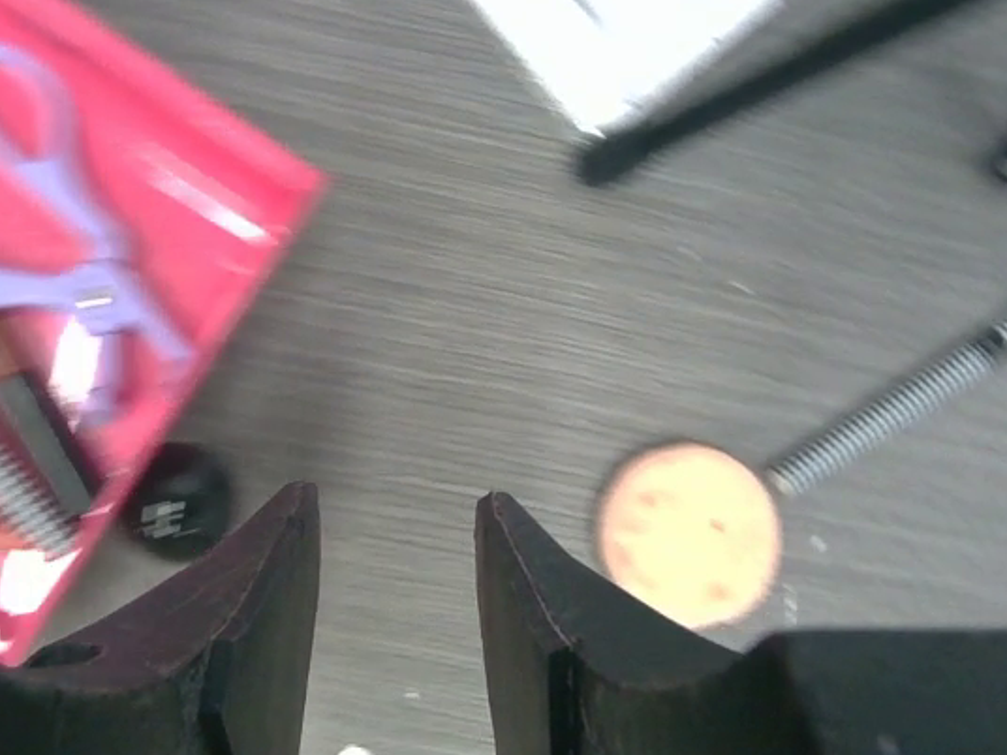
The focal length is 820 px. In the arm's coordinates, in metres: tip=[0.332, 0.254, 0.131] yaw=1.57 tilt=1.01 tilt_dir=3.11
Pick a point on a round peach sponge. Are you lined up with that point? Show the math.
Round peach sponge: pixel (690, 530)
Going straight down, the gripper lands at: (383, 517)
Error right in the picture ≈ 0.099 m
Error up in the picture ≈ -0.005 m
Picture right, in the arm's axes = (cos(yaw), sin(yaw)) = (cos(1.57), sin(1.57)) = (0.001, 1.000)
Picture up, in the arm's axes = (-sin(yaw), cos(yaw)) = (-1.000, 0.001)
Move = error right · picture right + error up · picture up = 0.099 · (0.001, 1.000) + (-0.005) · (-1.000, 0.001) = (0.005, 0.099) m
Target = tip + move = (0.332, 0.254) + (0.005, 0.099) = (0.337, 0.353) m
Length of the move = √(0.005² + 0.099²) = 0.099 m
Lined up (within 0.02 m)? 0.099 ≥ 0.02, so no
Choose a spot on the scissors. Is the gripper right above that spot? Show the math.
Scissors: pixel (8, 271)
Going straight down, the gripper lands at: (383, 517)
Error right in the picture ≈ -0.092 m
Error up in the picture ≈ 0.057 m
Picture right, in the arm's axes = (cos(yaw), sin(yaw)) = (cos(1.57), sin(1.57)) = (0.001, 1.000)
Picture up, in the arm's axes = (-sin(yaw), cos(yaw)) = (-1.000, 0.001)
Move = error right · picture right + error up · picture up = -0.092 · (0.001, 1.000) + 0.057 · (-1.000, 0.001) = (-0.057, -0.092) m
Target = tip + move = (0.332, 0.254) + (-0.057, -0.092) = (0.275, 0.162) m
Length of the move = √((-0.057)² + (-0.092)²) = 0.108 m
Lined up (within 0.02 m)? 0.108 ≥ 0.02, so no
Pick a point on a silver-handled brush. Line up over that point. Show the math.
Silver-handled brush: pixel (930, 378)
Going straight down, the gripper lands at: (383, 517)
Error right in the picture ≈ 0.191 m
Error up in the picture ≈ 0.048 m
Picture right, in the arm's axes = (cos(yaw), sin(yaw)) = (cos(1.57), sin(1.57)) = (0.001, 1.000)
Picture up, in the arm's axes = (-sin(yaw), cos(yaw)) = (-1.000, 0.001)
Move = error right · picture right + error up · picture up = 0.191 · (0.001, 1.000) + 0.048 · (-1.000, 0.001) = (-0.048, 0.191) m
Target = tip + move = (0.332, 0.254) + (-0.048, 0.191) = (0.284, 0.445) m
Length of the move = √((-0.048)² + 0.191²) = 0.197 m
Already lined up (within 0.02 m)? 0.197 ≥ 0.02, so no
